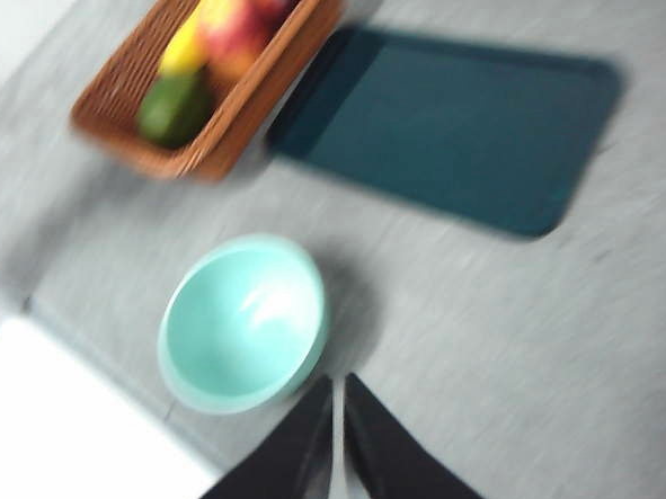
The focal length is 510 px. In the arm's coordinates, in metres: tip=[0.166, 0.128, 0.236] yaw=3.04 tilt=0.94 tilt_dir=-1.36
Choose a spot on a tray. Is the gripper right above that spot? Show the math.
Tray: pixel (451, 124)
Going straight down, the gripper lands at: (477, 487)
Offset right in the image ≈ 0.015 m, after correcting for the viewing angle (in raw pixels, the point is left of the landing spot)
Offset up in the image ≈ 0.269 m
Image right, in the arm's axes = (cos(yaw), sin(yaw)) = (cos(3.04), sin(3.04)) = (-0.995, 0.101)
Image up, in the arm's axes = (-sin(yaw), cos(yaw)) = (-0.101, -0.995)
Move = offset right · image right + offset up · image up = 0.015 · (-0.995, 0.101) + 0.269 · (-0.101, -0.995) = (-0.042, -0.266) m
Goal = tip + move = (0.166, 0.128) + (-0.042, -0.266) = (0.124, -0.138) m
Length of the move = √((-0.042)² + (-0.266)²) = 0.269 m
Lined up (within 0.02 m)? 0.269 ≥ 0.02, so no
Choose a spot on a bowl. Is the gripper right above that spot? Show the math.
Bowl: pixel (242, 322)
Going straight down, the gripper lands at: (477, 487)
Offset right in the image ≈ -0.163 m
Offset up in the image ≈ 0.123 m
Image right, in the arm's axes = (cos(yaw), sin(yaw)) = (cos(3.04), sin(3.04)) = (-0.995, 0.101)
Image up, in the arm's axes = (-sin(yaw), cos(yaw)) = (-0.101, -0.995)
Move = offset right · image right + offset up · image up = -0.163 · (-0.995, 0.101) + 0.123 · (-0.101, -0.995) = (0.150, -0.139) m
Goal = tip + move = (0.166, 0.128) + (0.150, -0.139) = (0.316, -0.011) m
Length of the move = √(0.150² + (-0.139)²) = 0.205 m
Lined up (within 0.02 m)? 0.205 ≥ 0.02, so no
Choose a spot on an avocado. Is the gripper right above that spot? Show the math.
Avocado: pixel (174, 109)
Going straight down, the gripper lands at: (477, 487)
Offset right in the image ≈ -0.228 m
Offset up in the image ≈ 0.327 m
Image right, in the arm's axes = (cos(yaw), sin(yaw)) = (cos(3.04), sin(3.04)) = (-0.995, 0.101)
Image up, in the arm's axes = (-sin(yaw), cos(yaw)) = (-0.101, -0.995)
Move = offset right · image right + offset up · image up = -0.228 · (-0.995, 0.101) + 0.327 · (-0.101, -0.995) = (0.194, -0.348) m
Goal = tip + move = (0.166, 0.128) + (0.194, -0.348) = (0.360, -0.220) m
Length of the move = √(0.194² + (-0.348)²) = 0.398 m
Lined up (within 0.02 m)? 0.398 ≥ 0.02, so no
